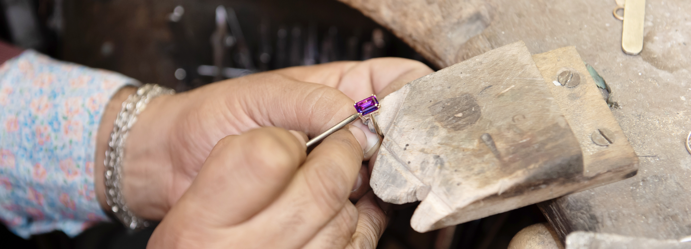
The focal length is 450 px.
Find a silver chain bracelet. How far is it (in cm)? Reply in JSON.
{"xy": [118, 151], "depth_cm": 21.3}
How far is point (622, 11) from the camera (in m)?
0.187
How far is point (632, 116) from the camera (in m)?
0.162
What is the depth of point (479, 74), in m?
0.157
